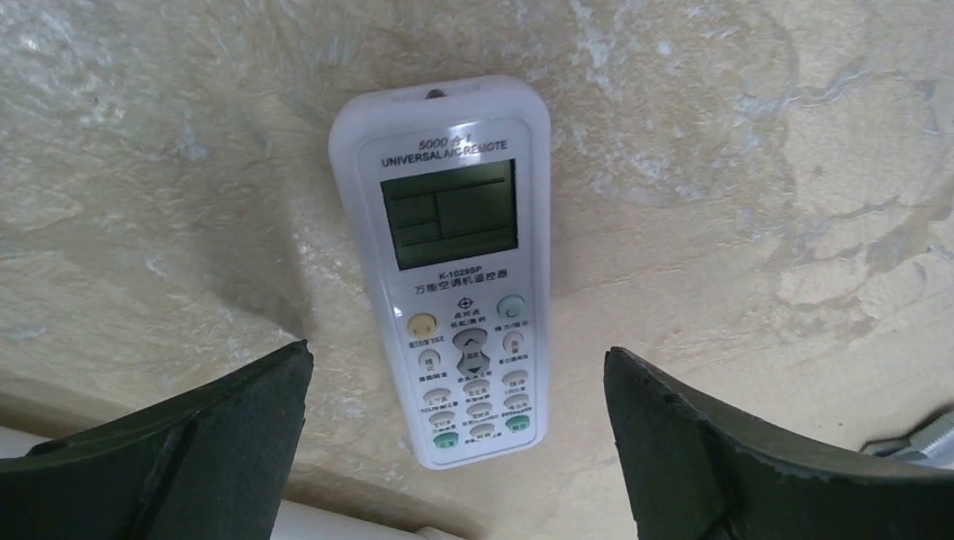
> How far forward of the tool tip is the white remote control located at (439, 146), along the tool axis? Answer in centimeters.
0.9
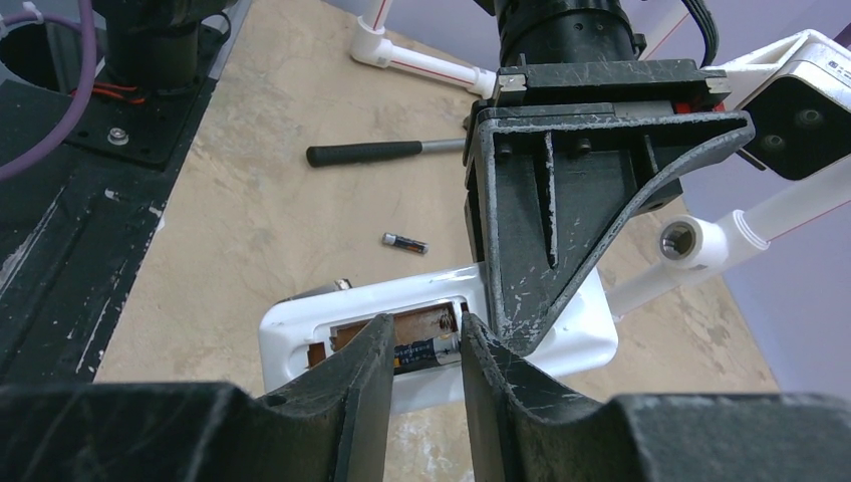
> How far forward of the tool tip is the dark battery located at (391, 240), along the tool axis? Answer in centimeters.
18.9
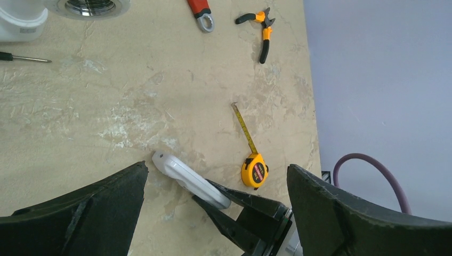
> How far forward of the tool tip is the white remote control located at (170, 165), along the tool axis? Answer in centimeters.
7.2
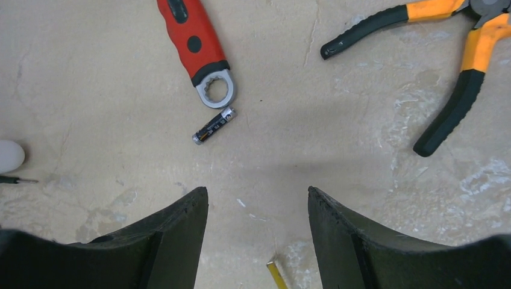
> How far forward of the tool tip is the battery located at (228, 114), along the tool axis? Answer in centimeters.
8.0
